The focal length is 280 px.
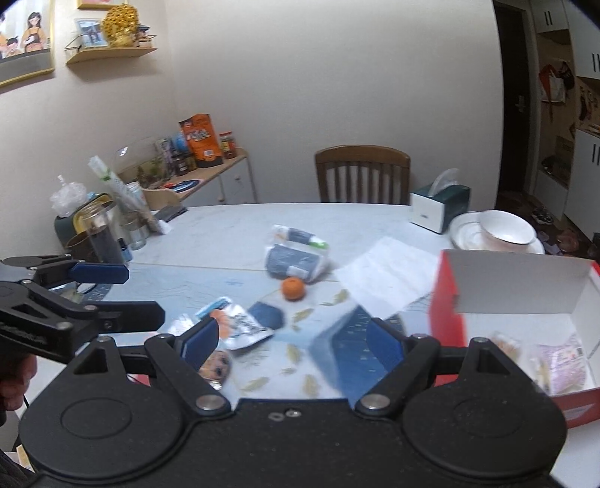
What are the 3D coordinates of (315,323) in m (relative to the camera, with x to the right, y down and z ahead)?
(0.030, 0.096, 0.394)

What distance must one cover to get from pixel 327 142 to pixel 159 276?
1009 millimetres

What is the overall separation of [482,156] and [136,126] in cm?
160.7

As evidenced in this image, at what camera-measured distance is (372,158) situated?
118.0 cm

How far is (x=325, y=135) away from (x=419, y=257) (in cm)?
94.4

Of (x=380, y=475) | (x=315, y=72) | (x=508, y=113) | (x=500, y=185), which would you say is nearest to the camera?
(x=380, y=475)

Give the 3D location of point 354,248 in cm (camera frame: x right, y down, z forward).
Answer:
(11.9, -1.7, 54.4)

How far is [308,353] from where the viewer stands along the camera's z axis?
35.2cm

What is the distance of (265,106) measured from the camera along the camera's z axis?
47.64 inches

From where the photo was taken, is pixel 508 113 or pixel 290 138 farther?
pixel 508 113

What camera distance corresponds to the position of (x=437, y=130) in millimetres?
1063

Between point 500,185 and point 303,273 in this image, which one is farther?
point 500,185

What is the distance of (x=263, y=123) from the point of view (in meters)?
1.261

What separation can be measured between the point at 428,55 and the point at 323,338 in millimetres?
1243

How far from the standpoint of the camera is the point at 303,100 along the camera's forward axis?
45.42 inches

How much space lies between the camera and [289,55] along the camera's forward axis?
104.2 centimetres

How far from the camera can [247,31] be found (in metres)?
1.000

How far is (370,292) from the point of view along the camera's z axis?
0.430m

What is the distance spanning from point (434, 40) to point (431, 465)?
139.1 centimetres

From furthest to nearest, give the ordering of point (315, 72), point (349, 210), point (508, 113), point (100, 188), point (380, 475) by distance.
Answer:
point (508, 113) > point (315, 72) > point (100, 188) > point (349, 210) > point (380, 475)

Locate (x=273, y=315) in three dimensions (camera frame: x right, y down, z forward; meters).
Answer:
(-0.032, 0.089, 0.420)

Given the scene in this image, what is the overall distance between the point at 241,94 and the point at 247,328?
1.231 m
